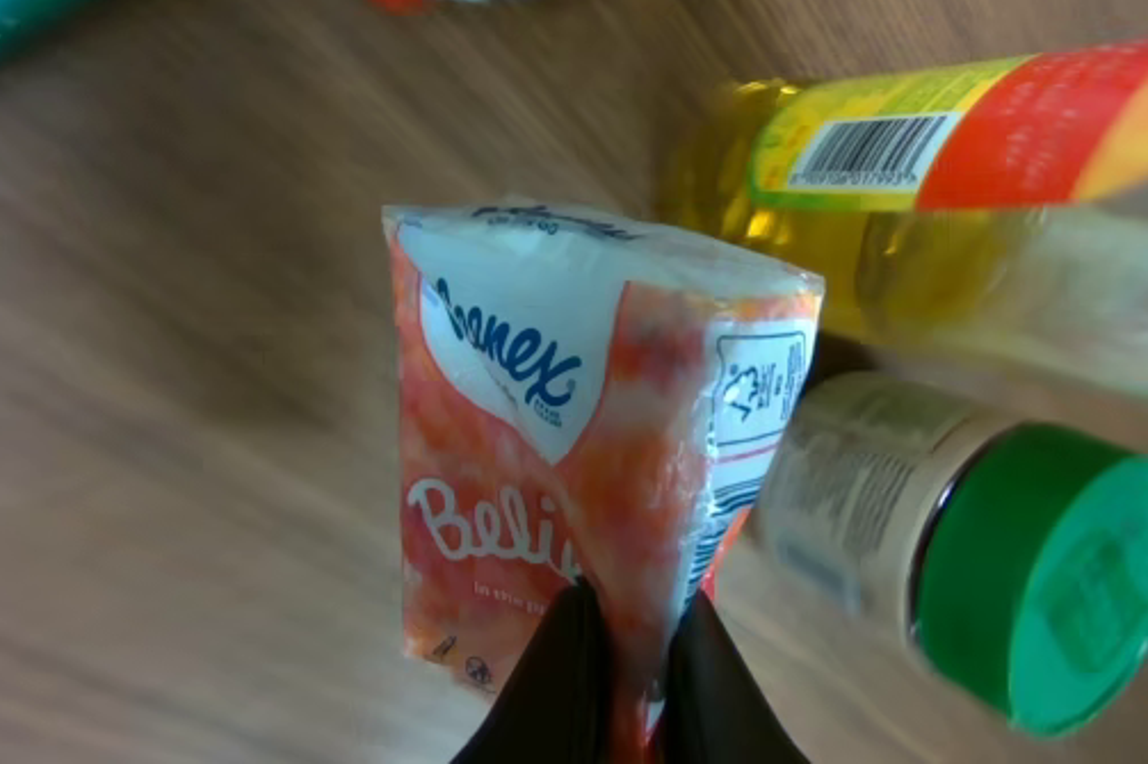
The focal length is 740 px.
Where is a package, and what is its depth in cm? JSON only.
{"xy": [608, 334], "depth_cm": 7.7}
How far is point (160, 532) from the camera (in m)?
0.14
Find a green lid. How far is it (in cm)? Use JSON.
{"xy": [1048, 569], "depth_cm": 14.4}
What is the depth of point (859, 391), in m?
0.20
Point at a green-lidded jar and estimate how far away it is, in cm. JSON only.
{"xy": [984, 525], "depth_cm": 15.1}
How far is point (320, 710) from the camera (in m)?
0.16
